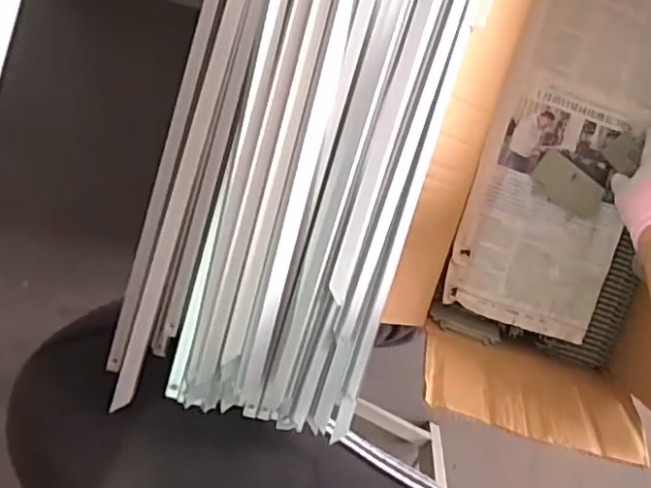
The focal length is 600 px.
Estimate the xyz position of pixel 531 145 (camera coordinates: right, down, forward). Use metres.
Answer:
(0.239, -0.115, 0.653)

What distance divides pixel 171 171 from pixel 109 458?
211 millimetres

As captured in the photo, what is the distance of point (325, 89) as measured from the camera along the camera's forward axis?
0.405m

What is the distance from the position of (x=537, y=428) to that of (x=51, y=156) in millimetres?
621

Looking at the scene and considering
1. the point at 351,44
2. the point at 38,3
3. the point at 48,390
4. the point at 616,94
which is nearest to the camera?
the point at 351,44

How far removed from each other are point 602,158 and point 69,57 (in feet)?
2.038

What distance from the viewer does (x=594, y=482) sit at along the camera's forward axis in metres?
0.987

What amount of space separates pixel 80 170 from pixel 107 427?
412mm

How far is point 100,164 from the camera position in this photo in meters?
0.819

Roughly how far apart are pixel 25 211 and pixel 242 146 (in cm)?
44.9

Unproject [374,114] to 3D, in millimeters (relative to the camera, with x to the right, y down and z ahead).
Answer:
(36, -88, 406)

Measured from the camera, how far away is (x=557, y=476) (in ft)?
3.287

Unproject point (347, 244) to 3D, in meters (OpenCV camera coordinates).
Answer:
(0.019, 0.000, 0.417)

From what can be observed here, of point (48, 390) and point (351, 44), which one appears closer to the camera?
point (351, 44)

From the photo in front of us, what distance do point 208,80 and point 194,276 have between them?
0.471ft

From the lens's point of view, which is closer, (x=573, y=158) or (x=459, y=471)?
(x=573, y=158)

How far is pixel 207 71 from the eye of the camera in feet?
1.436

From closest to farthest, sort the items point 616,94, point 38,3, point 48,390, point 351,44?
point 351,44, point 48,390, point 616,94, point 38,3

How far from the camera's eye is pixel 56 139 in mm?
786

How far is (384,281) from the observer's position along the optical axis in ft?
1.452

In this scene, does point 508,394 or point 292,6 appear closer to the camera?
point 292,6

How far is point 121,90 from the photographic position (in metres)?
0.813

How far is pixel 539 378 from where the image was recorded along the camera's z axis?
605 millimetres
